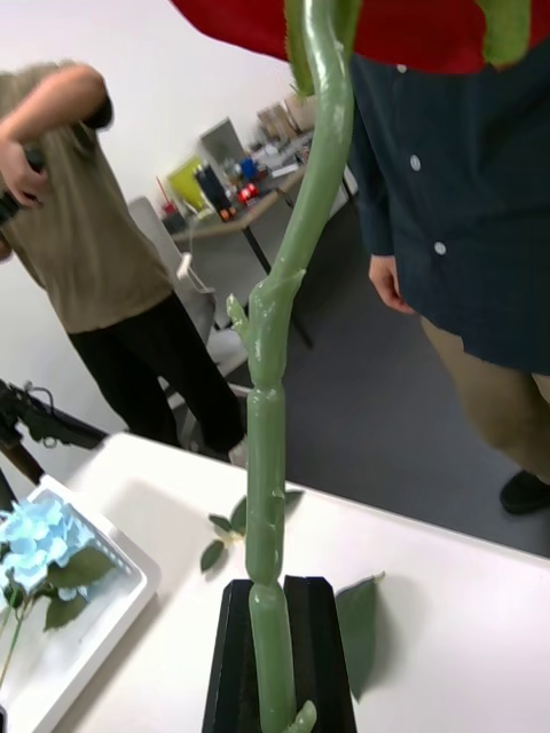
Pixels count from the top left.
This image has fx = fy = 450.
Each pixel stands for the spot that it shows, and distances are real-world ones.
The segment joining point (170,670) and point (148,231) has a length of 1.70 m.
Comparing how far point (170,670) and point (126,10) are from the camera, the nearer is point (170,670).
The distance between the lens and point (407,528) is 0.49 m.
